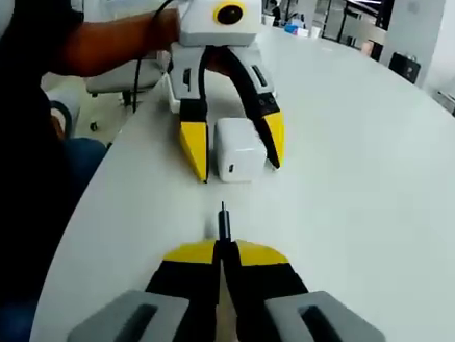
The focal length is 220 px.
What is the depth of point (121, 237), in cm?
13.0
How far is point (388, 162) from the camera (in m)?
0.245
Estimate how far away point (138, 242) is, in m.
0.130
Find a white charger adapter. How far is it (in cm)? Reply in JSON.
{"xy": [239, 147], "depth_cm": 16.9}
